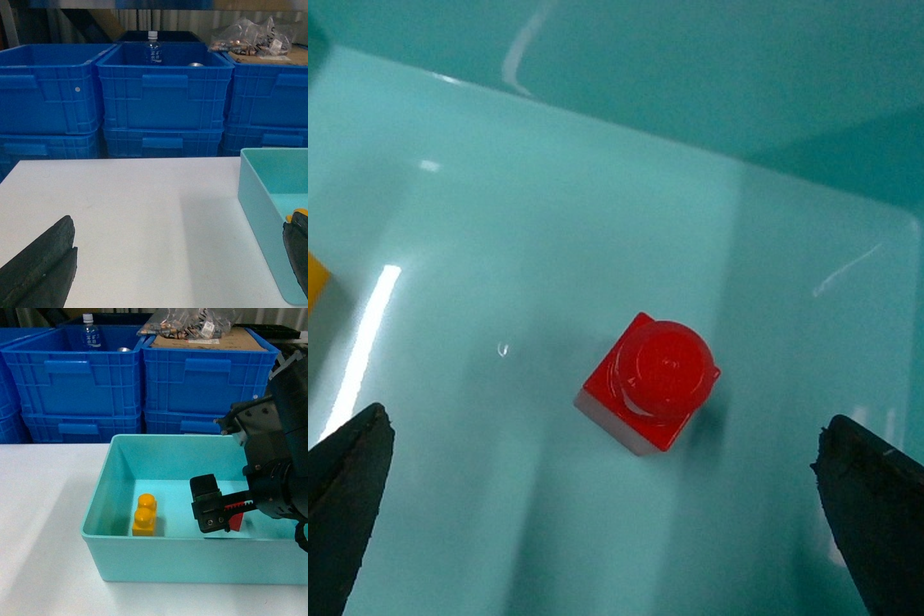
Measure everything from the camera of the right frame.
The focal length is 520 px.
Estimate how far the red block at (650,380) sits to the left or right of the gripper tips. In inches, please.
0.6 inches to the right.
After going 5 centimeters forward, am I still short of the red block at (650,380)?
No.
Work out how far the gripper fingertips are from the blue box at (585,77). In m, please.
Approx. 0.147 meters.
